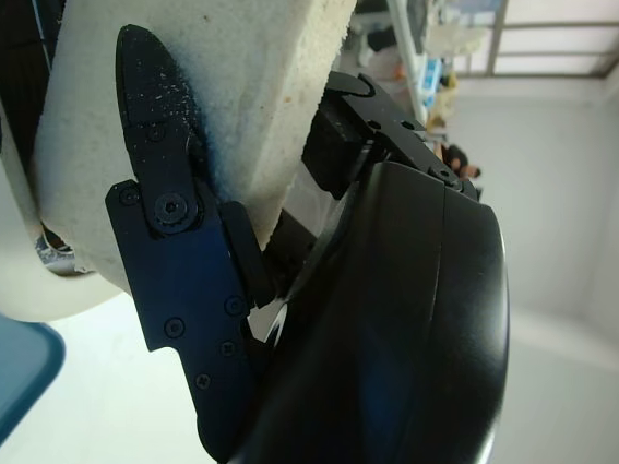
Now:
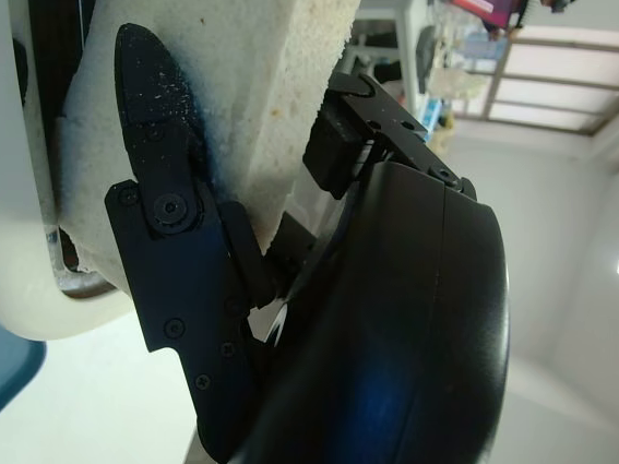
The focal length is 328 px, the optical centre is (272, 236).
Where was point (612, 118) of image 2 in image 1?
out of view
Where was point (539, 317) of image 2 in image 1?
[564, 271]
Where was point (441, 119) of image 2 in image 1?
[443, 79]
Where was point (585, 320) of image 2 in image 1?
[612, 269]
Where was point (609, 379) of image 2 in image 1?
out of view
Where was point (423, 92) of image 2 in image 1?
[420, 52]
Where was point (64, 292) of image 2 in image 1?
[52, 270]
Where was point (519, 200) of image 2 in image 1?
[533, 154]
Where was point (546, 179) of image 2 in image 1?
[559, 129]
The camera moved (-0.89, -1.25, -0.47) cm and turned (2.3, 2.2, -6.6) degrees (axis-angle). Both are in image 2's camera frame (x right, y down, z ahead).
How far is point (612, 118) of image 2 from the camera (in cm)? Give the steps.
Match in image 1: out of view, so can't triangulate
Estimated depth ≈ 336.0 cm
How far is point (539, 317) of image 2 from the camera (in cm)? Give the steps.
Match in image 1: (564, 271)
Lens distortion: small
Without the rotation = (564, 271) rotated by (-2.3, -2.2, 6.6) degrees = (538, 315)
Disparity in y = 315 - 317 = -2 px, too small to triangulate
Estimated depth ≈ 327.1 cm
